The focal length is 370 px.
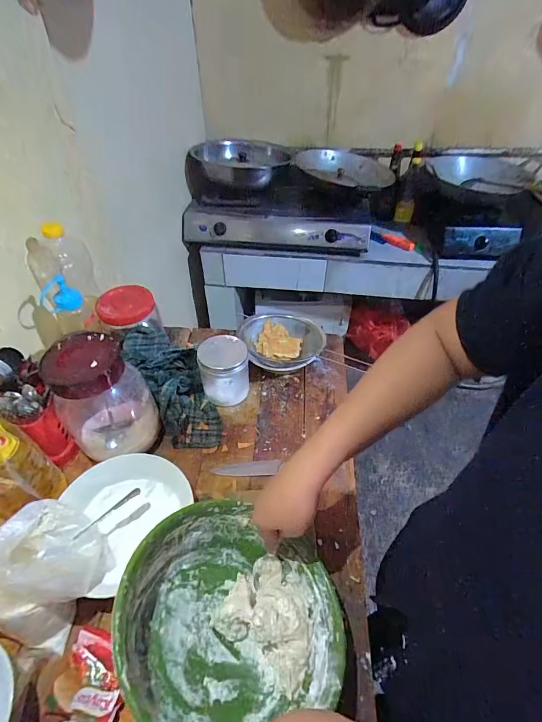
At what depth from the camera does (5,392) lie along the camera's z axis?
57.6cm

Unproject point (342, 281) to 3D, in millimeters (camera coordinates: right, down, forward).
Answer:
(293, -321, 1518)

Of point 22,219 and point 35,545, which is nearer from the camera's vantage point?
point 35,545

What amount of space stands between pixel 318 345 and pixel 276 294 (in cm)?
95.6

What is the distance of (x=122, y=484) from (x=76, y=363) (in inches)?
7.87

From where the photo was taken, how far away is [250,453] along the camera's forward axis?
635 millimetres

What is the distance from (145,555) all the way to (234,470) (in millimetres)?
239

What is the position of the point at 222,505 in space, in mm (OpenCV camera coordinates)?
(-61, 182, 457)

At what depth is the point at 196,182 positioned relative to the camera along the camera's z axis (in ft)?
4.742

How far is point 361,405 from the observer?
0.386 metres

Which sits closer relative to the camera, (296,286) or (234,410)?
(234,410)

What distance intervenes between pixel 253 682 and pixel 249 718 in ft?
0.099

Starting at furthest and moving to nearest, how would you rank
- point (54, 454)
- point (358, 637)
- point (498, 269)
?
point (498, 269)
point (54, 454)
point (358, 637)

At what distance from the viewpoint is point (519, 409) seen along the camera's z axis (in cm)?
175.8

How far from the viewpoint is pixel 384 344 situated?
5.482ft

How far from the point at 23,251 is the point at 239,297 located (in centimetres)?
101.1

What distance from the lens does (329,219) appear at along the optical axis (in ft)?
4.758

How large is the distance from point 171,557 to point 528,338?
6.099 feet

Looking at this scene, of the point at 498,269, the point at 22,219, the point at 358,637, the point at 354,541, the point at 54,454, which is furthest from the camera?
the point at 498,269

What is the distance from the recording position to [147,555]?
0.383 metres

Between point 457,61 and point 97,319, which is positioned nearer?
point 97,319

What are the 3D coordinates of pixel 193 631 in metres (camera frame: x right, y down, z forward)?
(-0.087, 0.304, 0.403)

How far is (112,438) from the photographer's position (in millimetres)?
613
